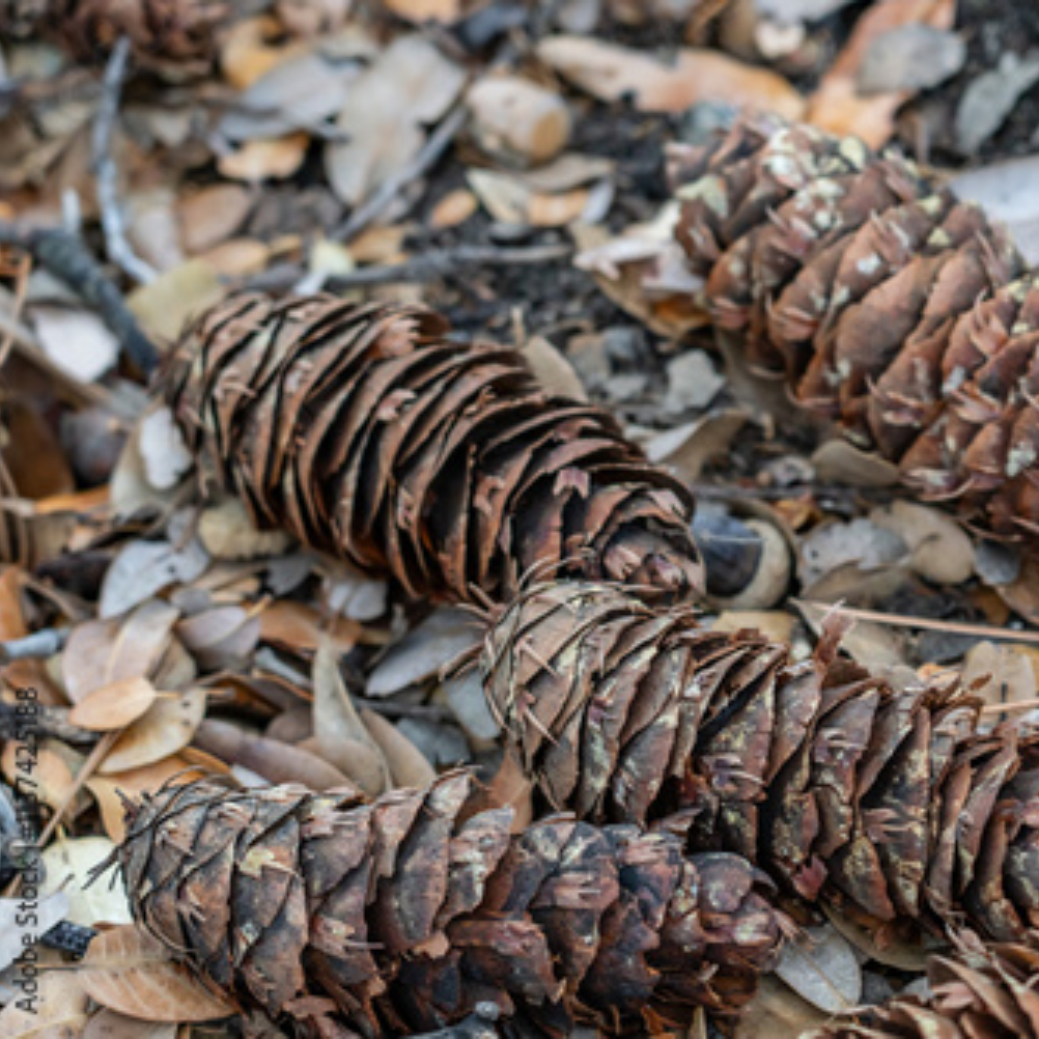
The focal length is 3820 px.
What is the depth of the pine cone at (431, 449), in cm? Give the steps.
Opposite edges: (168, 350), (702, 593)
Actual size ≈ 11.4 cm
Size in pixels = √((702 − 168)² + (593 − 350)²) = 587 px
Depth = focal length × actual size ÷ size in pixels = 3820 × 11.4 ÷ 587 = 74.2 cm
